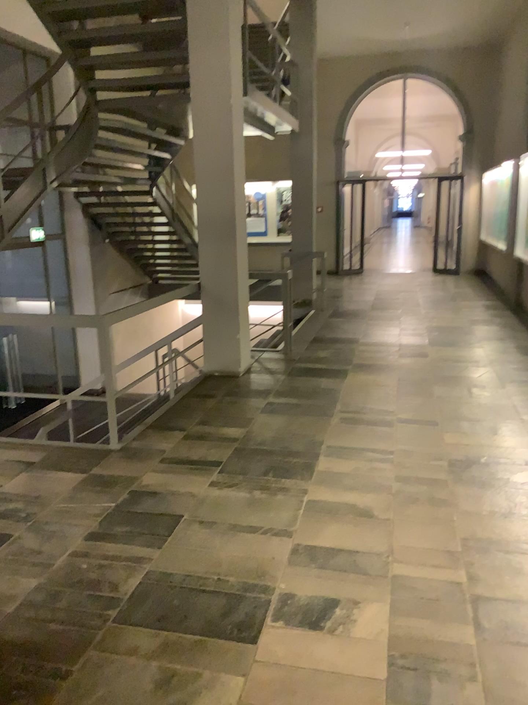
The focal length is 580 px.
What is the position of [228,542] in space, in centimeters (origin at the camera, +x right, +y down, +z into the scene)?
(-16, 93, 275)

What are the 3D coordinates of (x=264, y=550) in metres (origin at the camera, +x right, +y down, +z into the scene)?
(0.01, 0.94, 2.67)

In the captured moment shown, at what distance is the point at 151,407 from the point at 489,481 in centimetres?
254

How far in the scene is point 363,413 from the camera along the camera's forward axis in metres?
4.40

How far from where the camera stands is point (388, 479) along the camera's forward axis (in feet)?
11.1

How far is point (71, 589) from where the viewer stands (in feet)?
7.92

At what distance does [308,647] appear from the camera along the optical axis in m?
2.07

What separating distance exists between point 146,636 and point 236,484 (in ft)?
4.20

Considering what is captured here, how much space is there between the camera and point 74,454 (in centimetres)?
379

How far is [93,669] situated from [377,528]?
4.72 ft

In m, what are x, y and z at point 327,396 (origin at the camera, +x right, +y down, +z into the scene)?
(0.52, 0.42, 4.73)

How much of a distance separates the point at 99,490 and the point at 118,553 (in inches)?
27.9

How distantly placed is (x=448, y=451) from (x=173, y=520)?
71.8 inches

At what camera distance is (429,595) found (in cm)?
235

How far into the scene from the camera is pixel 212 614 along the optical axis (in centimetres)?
225

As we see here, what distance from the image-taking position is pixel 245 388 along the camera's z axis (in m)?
4.93

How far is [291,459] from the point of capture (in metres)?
3.67

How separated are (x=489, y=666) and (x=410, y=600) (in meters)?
0.40
